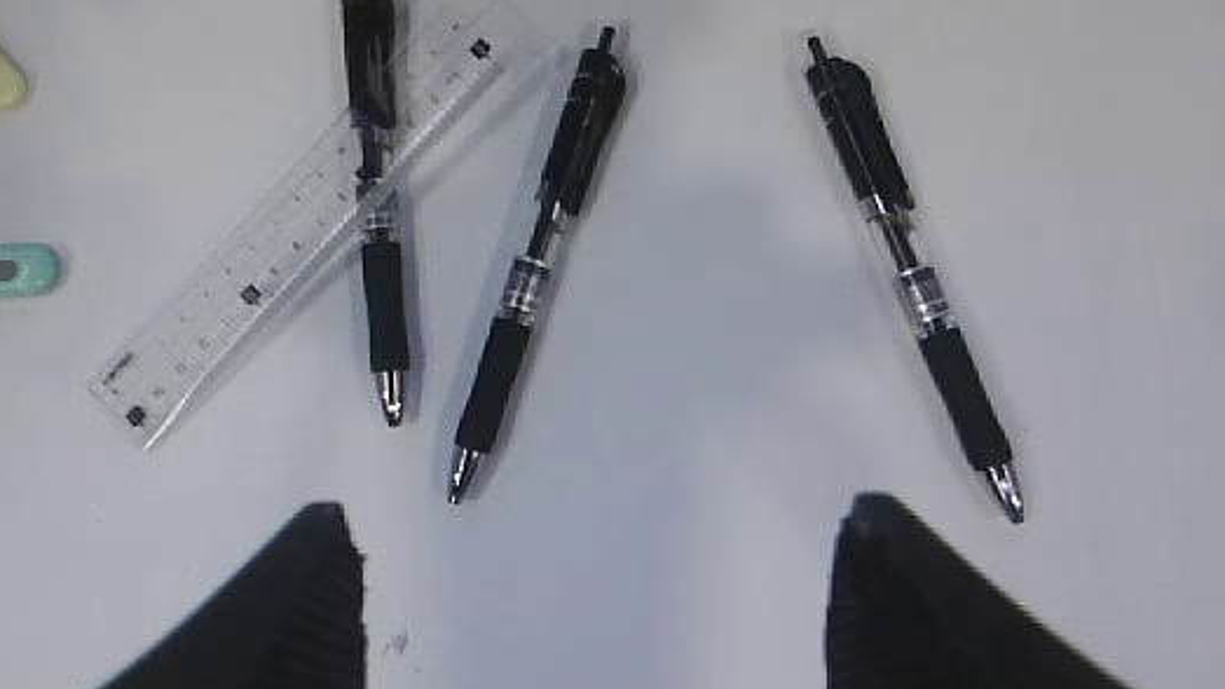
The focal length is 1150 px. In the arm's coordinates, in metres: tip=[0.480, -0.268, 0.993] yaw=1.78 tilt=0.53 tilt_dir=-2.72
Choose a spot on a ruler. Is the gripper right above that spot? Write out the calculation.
Ruler: pixel (464, 59)
Spot straight below the gripper: (664, 444)
Offset right in the picture ≈ -0.057 m
Offset up in the picture ≈ 0.112 m
Picture right, in the arm's axes = (cos(yaw), sin(yaw)) = (cos(1.78), sin(1.78)) = (-0.208, 0.978)
Picture up, in the arm's axes = (-sin(yaw), cos(yaw)) = (-0.978, -0.208)
Move = offset right × picture right + offset up × picture up = -0.057 × (-0.208, 0.978) + 0.112 × (-0.978, -0.208) = (-0.098, -0.079) m
Target = tip + move = (0.480, -0.268) + (-0.098, -0.079) = (0.382, -0.347) m
Length of the move = √((-0.098)² + (-0.079)²) = 0.126 m
Lined up (within 0.02 m)? 0.126 ≥ 0.02, so no
